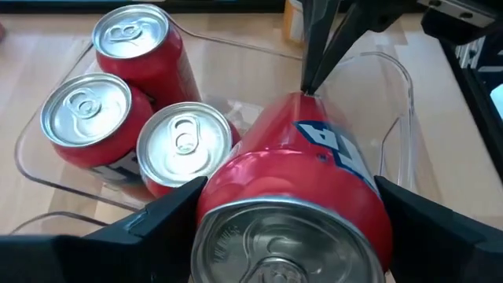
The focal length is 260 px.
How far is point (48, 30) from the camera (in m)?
0.356
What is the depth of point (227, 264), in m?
0.075
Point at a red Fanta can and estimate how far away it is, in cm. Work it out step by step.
Position in the image: (97, 110)
Opposite edges: (89, 169), (132, 87)
Size in the image = sqrt((132 - 89)^2 + (169 - 87)^2) = 93 px
Real size ≈ 5.6 cm
Distance = focal length * real size / size in the image = 260 * 5.6 / 93 = 15.7 cm
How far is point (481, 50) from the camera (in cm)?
32.4
